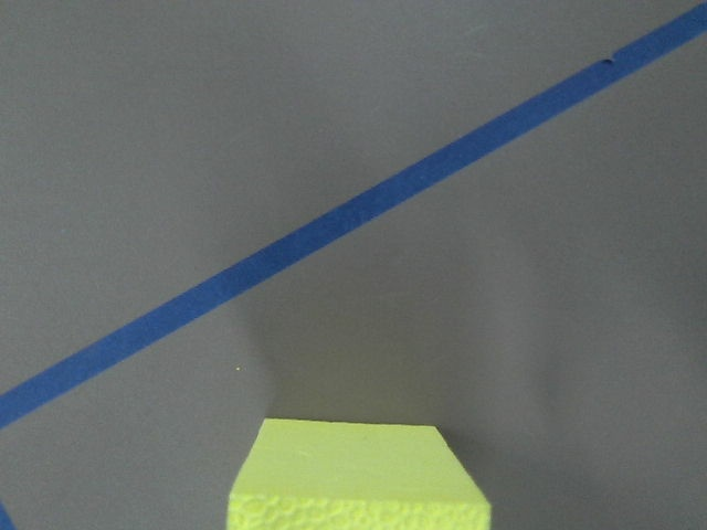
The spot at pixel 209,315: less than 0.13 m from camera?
nope

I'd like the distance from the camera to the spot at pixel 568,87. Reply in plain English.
I'd say 0.187 m.

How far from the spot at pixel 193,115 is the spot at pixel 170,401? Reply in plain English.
Estimated: 0.100 m.

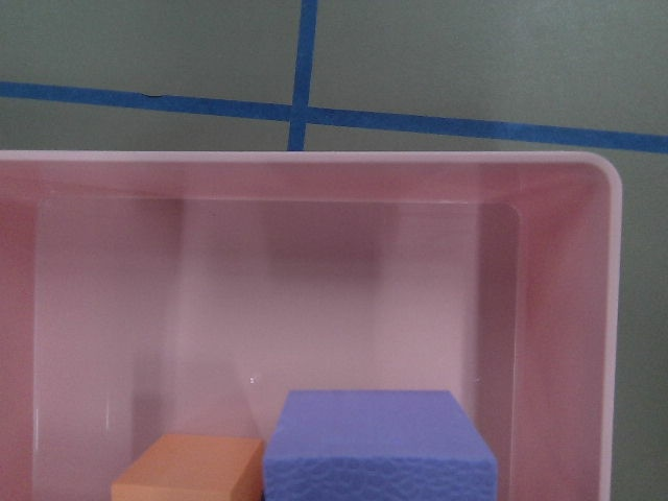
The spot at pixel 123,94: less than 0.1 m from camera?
nope

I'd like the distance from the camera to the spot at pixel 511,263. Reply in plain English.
I'd say 0.277 m.

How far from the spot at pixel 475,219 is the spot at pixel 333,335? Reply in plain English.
Estimated: 0.108 m.

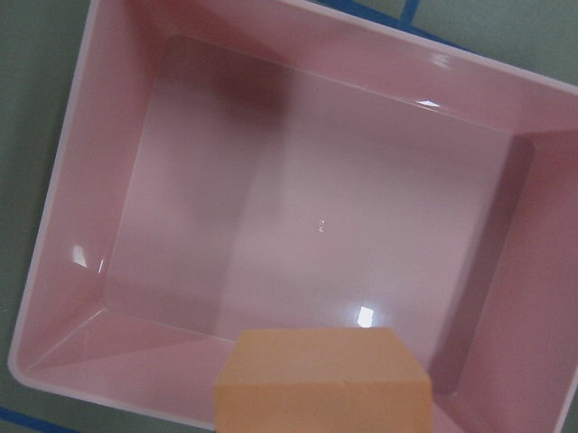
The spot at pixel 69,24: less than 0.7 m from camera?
yep

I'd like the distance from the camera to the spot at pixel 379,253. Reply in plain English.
I'd say 0.338 m.

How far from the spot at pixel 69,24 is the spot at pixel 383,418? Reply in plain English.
Estimated: 0.336 m.

